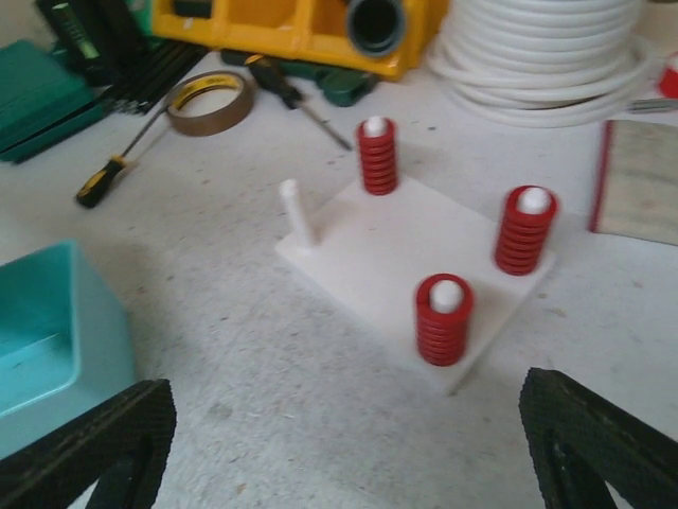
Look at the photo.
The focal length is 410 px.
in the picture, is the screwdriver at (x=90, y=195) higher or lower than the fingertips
higher
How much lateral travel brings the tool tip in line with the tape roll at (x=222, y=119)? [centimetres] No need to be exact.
left by 13 centimetres
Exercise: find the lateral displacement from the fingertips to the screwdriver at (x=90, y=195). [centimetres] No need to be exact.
left by 24 centimetres
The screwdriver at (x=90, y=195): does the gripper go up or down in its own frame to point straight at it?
down
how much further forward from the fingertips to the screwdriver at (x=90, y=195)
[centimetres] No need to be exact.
29 centimetres
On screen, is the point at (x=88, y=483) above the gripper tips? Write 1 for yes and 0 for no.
0
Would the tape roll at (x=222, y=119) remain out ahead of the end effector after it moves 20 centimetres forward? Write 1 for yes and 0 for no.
1
